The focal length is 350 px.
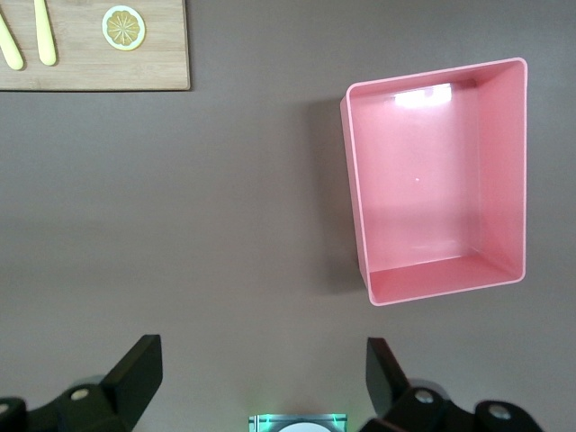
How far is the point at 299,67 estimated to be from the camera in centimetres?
53.3

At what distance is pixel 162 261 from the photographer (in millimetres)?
596

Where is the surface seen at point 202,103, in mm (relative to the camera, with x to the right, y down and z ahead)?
(-137, -176, 539)

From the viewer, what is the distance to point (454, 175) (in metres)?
0.58

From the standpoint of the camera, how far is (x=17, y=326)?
2.012 feet

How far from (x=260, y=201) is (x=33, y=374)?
0.53 m

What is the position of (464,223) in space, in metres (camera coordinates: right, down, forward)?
(0.301, 0.011, 0.598)

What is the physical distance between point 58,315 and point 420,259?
64.9 centimetres

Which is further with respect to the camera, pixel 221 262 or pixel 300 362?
pixel 300 362

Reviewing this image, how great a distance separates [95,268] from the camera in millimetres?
594

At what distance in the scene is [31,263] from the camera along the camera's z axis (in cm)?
58.7

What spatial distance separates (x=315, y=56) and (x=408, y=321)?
488 millimetres

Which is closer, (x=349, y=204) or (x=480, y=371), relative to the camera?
(x=349, y=204)

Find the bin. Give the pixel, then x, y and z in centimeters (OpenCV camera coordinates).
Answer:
[504,163], at (31.9, -8.1, 51.5)

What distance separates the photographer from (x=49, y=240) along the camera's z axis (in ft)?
1.90

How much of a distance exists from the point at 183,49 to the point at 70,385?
2.071 ft

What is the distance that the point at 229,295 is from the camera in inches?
24.24

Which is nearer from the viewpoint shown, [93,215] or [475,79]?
[475,79]
